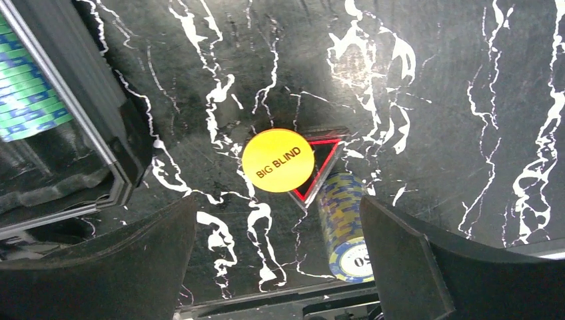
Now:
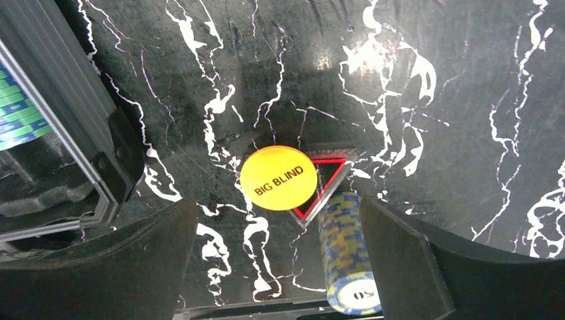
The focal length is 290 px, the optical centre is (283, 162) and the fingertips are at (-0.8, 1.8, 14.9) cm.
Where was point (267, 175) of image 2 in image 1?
[267, 158]
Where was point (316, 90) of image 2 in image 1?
[308, 75]
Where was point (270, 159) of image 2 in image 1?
[269, 141]
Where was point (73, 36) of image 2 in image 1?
[88, 35]
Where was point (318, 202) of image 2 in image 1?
[316, 183]
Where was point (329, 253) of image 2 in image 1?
[329, 226]
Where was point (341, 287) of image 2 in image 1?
[342, 254]
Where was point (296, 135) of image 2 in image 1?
[292, 119]
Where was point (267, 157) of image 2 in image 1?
[266, 140]
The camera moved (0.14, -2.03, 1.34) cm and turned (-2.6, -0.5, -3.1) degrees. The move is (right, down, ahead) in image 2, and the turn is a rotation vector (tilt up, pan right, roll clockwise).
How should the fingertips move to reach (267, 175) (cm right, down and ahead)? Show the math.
Match in image 1: (267, 158)
Lens distortion: small
With the camera's turn undone = (267, 158) rotated by (2.6, 0.5, 3.1) degrees = (270, 144)
Parallax in y = 144 - 175 = -31 px
Pixels from centre = 144 - 162 = -18 px
Depth = (focal length · move down - pixels from centre · move ahead) / parallax = (290 · (-2.03) - (-18) · 1.34) / (-31) = (-588.7 - (-24.12)) / (-31) = -564.58 / (-31) = 18.2 cm
Right of the camera = (x - centre x) · depth / focal length = (267 - 283) · 18.2 / 290 = -1.0 cm
Down from the camera = (y - centre y) · depth / focal length = (175 - 162) · 18.2 / 290 = 0.8 cm
From the fingertips = (right, down, depth) - fingertips = (-1.0, 0.8, 18.2) - (-0.8, 1.8, 14.9) = (-0.2, -1.0, 3.3) cm
Between the fingers? no
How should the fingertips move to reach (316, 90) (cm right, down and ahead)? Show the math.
Match in image 1: (308, 75)
Lens distortion: small
With the camera's turn undone = (308, 75) rotated by (2.6, 0.5, 3.1) degrees = (316, 62)
Parallax in y = 62 - 90 = -28 px
Pixels from centre = 62 - 162 = -100 px
Depth = (focal length · move down - pixels from centre · move ahead) / parallax = (290 · (-2.03) - (-100) · 1.34) / (-28) = (-588.7 - (-134)) / (-28) = -454.7 / (-28) = 16.2 cm
Right of the camera = (x - centre x) · depth / focal length = (316 - 283) · 16.2 / 290 = 1.8 cm
Down from the camera = (y - centre y) · depth / focal length = (90 - 162) · 16.2 / 290 = -4.0 cm
From the fingertips = (right, down, depth) - fingertips = (1.8, -4.0, 16.2) - (-0.8, 1.8, 14.9) = (2.6, -5.8, 1.3) cm
Between the fingers? no
